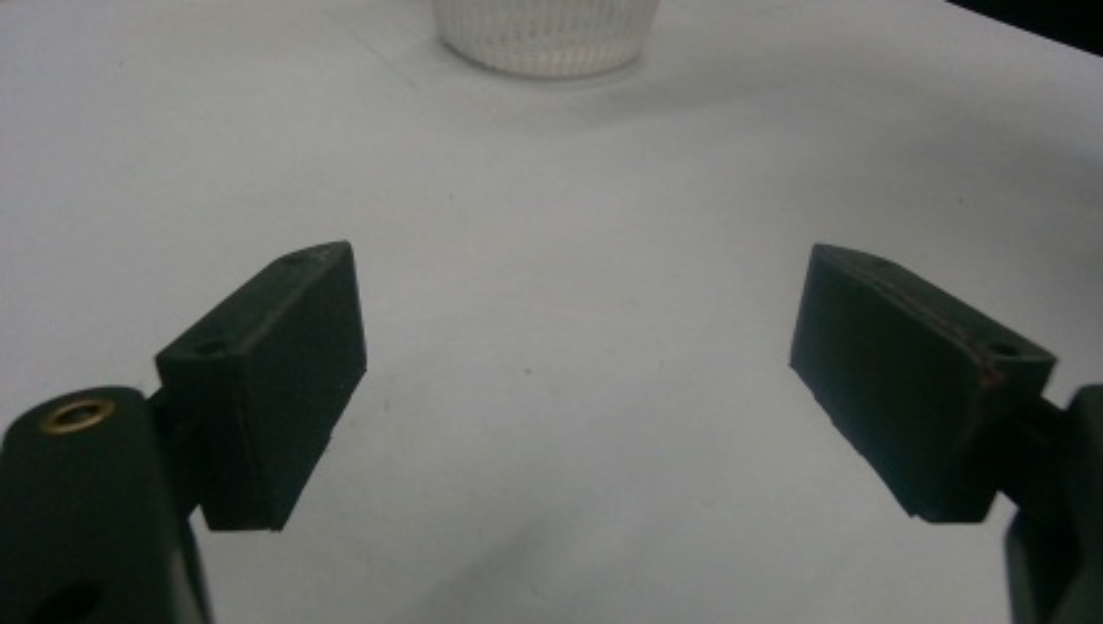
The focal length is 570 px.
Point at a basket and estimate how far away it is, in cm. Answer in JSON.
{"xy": [547, 35], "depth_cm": 28.1}
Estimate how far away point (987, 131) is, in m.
0.340
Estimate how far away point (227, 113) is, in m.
0.242
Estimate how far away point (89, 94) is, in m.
0.238
